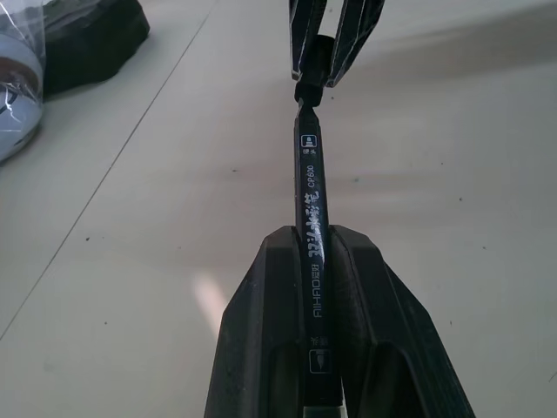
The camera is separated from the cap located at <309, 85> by 12cm.
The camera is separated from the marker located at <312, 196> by 10cm.
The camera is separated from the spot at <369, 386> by 6cm.
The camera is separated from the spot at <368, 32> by 12cm.
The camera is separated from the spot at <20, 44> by 34cm.
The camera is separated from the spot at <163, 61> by 39cm.
